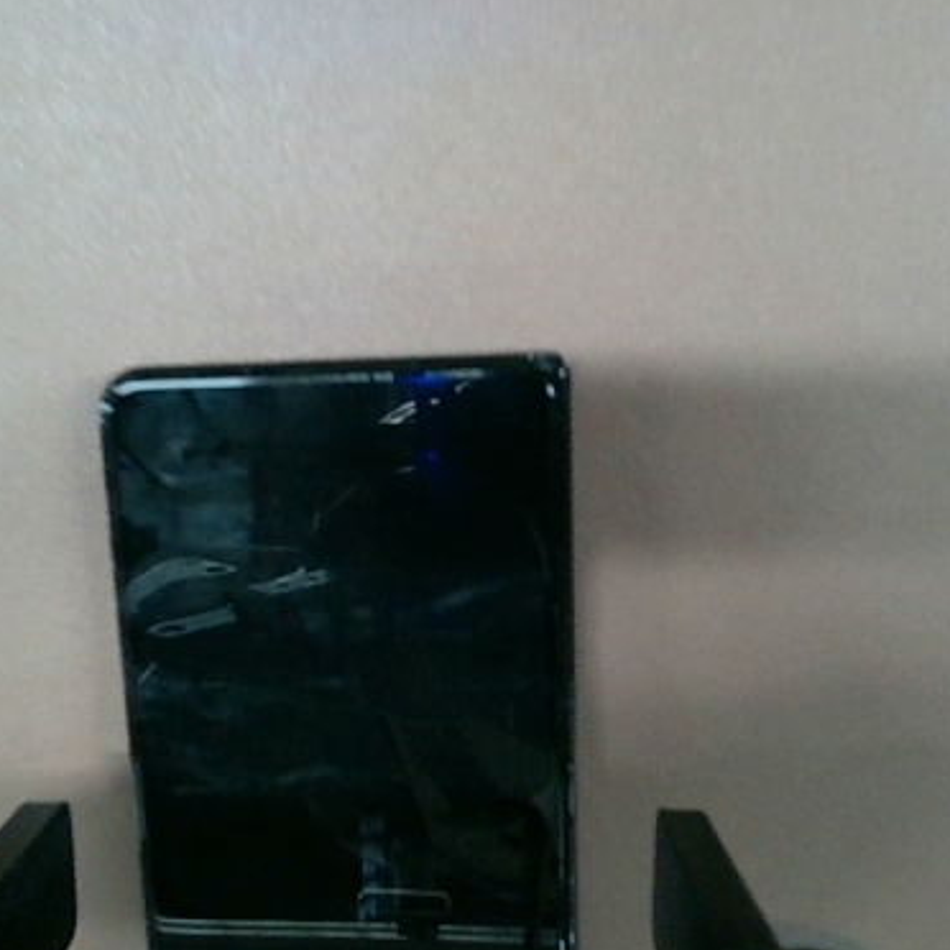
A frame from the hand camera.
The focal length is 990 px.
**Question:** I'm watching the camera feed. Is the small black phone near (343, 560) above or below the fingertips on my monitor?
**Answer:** above

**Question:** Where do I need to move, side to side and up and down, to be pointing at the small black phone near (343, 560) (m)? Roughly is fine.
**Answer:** 0.00 to the left / 0.05 up

